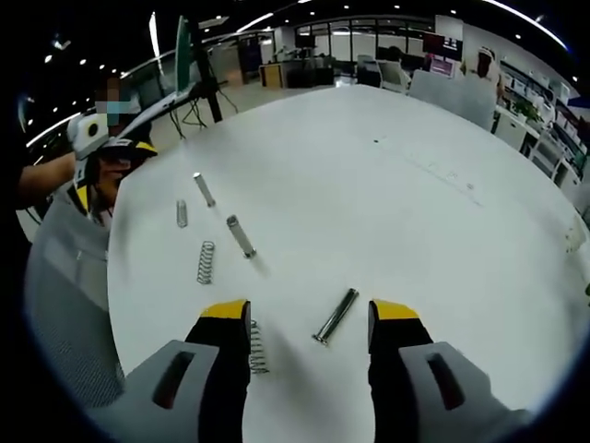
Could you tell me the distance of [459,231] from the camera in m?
0.203

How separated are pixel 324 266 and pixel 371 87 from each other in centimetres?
103.3

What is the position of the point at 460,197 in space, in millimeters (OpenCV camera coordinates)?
(259, -34, 243)

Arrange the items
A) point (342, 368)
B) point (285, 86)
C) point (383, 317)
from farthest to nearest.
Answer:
point (285, 86) > point (342, 368) > point (383, 317)

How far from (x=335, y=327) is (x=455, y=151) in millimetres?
468

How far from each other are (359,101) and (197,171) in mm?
582

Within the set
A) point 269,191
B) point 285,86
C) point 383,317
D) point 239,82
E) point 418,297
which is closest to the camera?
point 383,317

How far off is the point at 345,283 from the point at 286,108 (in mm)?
591

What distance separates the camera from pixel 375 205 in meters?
0.249

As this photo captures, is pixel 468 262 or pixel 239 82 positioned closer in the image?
pixel 468 262

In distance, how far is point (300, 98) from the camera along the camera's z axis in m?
0.661

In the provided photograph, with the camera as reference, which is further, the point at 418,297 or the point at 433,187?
the point at 433,187

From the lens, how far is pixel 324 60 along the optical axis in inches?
166.09

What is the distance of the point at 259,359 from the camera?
0.138 metres

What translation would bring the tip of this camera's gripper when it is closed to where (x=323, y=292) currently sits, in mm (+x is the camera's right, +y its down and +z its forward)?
(16, 9, 54)

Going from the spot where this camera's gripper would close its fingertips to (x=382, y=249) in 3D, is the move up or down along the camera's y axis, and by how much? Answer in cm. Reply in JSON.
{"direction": "up", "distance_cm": 2.7}

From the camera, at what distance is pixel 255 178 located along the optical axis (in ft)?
1.031

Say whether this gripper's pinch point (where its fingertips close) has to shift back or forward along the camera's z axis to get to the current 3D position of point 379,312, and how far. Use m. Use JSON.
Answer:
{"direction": "back", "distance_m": 0.041}

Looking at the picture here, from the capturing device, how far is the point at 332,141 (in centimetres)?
38.2

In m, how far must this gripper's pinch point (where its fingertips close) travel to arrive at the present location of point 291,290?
0.060

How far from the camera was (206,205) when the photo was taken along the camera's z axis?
0.283 meters

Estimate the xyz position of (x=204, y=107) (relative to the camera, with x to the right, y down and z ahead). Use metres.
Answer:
(-2.210, -2.493, 3.481)

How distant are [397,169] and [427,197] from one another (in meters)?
0.076

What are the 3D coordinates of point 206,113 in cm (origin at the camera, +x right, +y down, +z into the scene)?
(-185.6, -201.0, 304.7)

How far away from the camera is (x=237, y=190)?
0.979 ft

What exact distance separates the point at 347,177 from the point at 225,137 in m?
0.363
